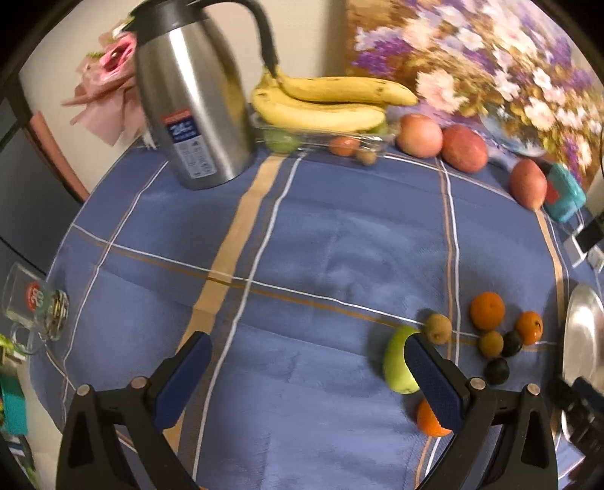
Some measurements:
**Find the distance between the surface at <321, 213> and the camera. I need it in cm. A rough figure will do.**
Seen from the camera, the surface at <321, 213> lies at a depth of 24 cm.

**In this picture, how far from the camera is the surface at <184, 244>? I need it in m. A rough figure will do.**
The surface at <184, 244> has a depth from the camera of 0.23 m.

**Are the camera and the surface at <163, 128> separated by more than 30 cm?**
no

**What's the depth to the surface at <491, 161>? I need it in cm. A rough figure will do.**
From the viewpoint of this photo, the surface at <491, 161> is 28 cm away.

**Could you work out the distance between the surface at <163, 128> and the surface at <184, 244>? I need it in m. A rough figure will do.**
The estimated distance from the surface at <184, 244> to the surface at <163, 128> is 0.14 m.

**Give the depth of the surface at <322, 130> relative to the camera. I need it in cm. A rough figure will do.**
The surface at <322, 130> lies at roughly 23 cm from the camera.

